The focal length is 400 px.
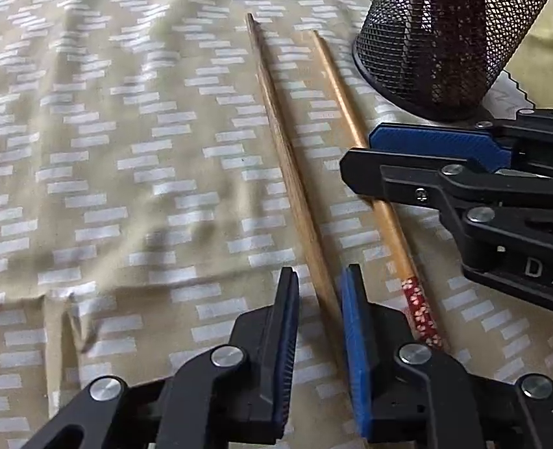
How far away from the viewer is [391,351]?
8.5cm

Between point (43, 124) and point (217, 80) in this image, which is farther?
point (217, 80)

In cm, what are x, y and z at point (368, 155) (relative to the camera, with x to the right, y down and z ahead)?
(3.4, -2.5, 14.2)

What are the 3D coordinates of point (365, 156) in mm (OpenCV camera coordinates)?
(33, -25, 143)

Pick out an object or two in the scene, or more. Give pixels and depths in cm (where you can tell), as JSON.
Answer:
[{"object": "black mesh holder", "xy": [456, 19]}, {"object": "tablecloth", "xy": [86, 122], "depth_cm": 15.1}]

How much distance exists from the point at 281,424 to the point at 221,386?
0.56 inches

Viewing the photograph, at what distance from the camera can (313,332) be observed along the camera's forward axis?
12.7cm

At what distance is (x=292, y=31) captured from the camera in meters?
0.20

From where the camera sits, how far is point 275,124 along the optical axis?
166mm

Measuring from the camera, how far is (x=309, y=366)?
0.12 meters

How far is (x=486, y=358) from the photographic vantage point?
0.13 m

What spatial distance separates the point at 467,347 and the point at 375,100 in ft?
0.40

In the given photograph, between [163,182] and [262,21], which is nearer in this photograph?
[163,182]

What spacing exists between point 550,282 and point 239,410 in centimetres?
7.4

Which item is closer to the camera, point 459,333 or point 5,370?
point 5,370

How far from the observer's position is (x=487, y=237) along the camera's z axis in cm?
8.8

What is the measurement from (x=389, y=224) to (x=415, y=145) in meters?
0.03

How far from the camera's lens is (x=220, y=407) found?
0.07 m
